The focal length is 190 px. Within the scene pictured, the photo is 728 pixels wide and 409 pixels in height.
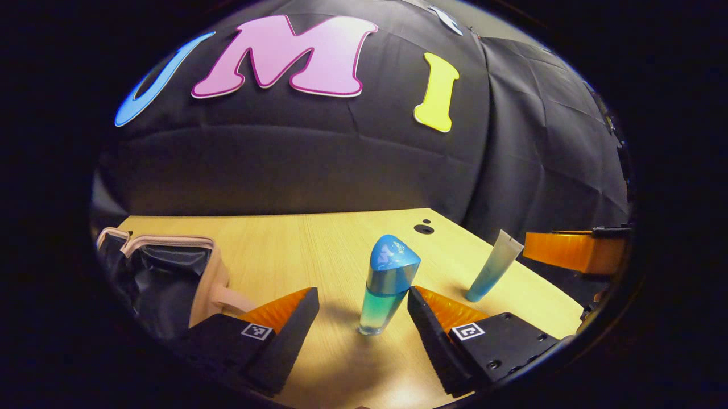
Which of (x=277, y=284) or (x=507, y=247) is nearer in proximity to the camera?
(x=507, y=247)

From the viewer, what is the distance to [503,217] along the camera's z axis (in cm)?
53.1

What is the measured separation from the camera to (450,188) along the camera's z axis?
0.560 metres

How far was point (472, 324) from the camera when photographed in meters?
0.064

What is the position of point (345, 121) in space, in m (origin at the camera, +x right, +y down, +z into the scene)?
(-0.037, -0.202, 0.333)

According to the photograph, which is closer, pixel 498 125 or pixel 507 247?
pixel 507 247

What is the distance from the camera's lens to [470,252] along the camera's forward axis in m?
0.357

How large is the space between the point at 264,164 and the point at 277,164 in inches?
1.12

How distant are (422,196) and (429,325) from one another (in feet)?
1.600

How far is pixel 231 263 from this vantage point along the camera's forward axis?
24.2 centimetres

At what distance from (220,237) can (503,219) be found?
859mm

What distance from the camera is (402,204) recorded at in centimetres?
52.6

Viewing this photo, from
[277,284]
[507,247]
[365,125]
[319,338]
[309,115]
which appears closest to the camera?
[319,338]

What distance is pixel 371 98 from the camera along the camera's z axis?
32.3 centimetres

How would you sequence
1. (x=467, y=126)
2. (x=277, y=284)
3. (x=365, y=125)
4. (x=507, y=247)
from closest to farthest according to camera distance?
(x=507, y=247) → (x=277, y=284) → (x=365, y=125) → (x=467, y=126)

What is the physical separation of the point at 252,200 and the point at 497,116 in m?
0.852

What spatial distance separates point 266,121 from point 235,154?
9.8cm

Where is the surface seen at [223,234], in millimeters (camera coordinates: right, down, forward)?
(-303, 66, 305)

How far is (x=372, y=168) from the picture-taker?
1.376ft

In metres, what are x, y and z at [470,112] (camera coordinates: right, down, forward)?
(0.347, -0.352, 0.441)

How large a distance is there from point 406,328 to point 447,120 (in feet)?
1.808

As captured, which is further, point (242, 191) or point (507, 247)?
point (242, 191)

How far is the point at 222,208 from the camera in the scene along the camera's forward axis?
13.53 inches
